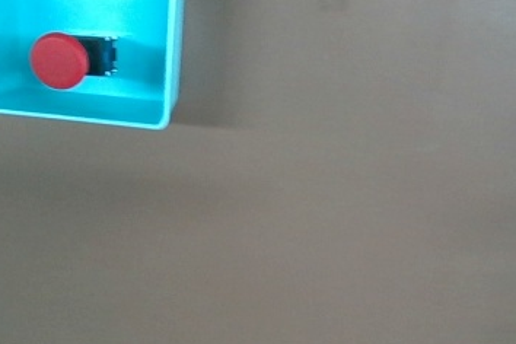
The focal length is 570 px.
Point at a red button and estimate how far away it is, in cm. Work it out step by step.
Location: (60, 59)
Opposite edges: (38, 40), (79, 81)
Size in pixels = √((79 − 38)² + (81 − 40)²) = 58 px
Actual size ≈ 3.7 cm
Distance = focal length × actual size / size in pixels = 570 × 3.7 / 58 = 36.4 cm
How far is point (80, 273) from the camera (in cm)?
50.0
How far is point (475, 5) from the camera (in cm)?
46.2
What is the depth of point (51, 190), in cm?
48.2
